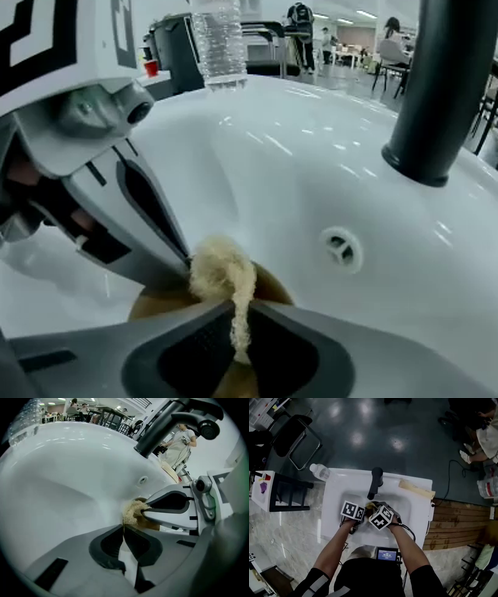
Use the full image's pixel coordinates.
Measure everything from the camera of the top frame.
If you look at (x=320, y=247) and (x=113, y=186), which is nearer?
(x=113, y=186)

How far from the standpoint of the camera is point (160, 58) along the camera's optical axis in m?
1.891

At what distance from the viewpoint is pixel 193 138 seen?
0.199 meters

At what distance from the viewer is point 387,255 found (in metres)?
0.074

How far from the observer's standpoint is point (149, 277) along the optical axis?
9.5 centimetres

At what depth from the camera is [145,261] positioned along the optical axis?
3.39 inches

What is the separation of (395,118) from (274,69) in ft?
3.011

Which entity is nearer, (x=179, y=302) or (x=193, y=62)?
(x=179, y=302)

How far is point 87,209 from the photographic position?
0.059 meters

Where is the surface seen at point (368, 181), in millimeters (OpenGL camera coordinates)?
(66, 10, -92)

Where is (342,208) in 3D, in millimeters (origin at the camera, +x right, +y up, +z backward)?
(51, -5, -95)

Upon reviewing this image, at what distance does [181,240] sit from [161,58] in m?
2.757

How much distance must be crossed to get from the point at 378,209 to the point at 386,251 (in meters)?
0.021

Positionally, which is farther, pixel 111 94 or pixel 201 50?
pixel 201 50

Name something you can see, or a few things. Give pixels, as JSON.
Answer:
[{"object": "clear water bottle", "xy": [215, 14]}, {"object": "beige scrubber", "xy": [220, 268]}]

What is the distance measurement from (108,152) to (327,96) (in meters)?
0.187

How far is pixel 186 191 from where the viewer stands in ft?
0.662

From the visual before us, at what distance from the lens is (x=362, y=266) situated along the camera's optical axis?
0.082 meters
